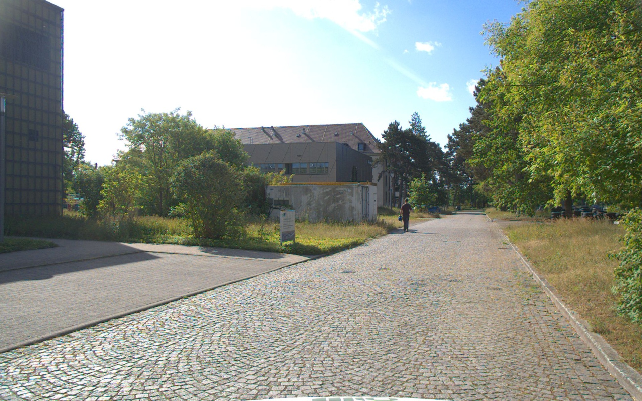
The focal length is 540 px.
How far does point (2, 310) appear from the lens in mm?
7265

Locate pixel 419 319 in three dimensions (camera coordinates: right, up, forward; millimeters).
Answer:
(1224, -1532, 7084)

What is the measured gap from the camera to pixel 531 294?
9.29m

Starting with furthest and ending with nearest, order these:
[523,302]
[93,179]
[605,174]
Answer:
[93,179] → [523,302] → [605,174]

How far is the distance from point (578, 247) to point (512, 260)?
68.3 inches

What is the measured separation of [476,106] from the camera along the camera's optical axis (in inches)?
2129

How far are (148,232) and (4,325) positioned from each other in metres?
14.6

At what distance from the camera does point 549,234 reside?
1835cm

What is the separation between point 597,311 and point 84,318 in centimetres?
666

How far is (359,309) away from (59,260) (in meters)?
8.15

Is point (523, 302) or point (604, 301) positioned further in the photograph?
point (523, 302)

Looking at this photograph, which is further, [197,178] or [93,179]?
[93,179]

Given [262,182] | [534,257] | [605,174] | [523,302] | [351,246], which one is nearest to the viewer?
[605,174]

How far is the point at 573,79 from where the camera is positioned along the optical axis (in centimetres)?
730

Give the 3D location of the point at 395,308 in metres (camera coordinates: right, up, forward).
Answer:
(1.00, -1.55, 7.89)

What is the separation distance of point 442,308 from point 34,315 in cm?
560

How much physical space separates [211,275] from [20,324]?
4854 millimetres

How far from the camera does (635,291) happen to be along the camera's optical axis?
6.26 m

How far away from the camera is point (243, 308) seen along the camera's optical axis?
25.4 ft

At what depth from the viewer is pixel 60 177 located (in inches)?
1024

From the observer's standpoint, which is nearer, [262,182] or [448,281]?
[448,281]

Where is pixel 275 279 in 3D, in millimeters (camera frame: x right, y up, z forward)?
(-1022, -1578, 10889)

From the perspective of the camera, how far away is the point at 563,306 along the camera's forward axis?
825cm
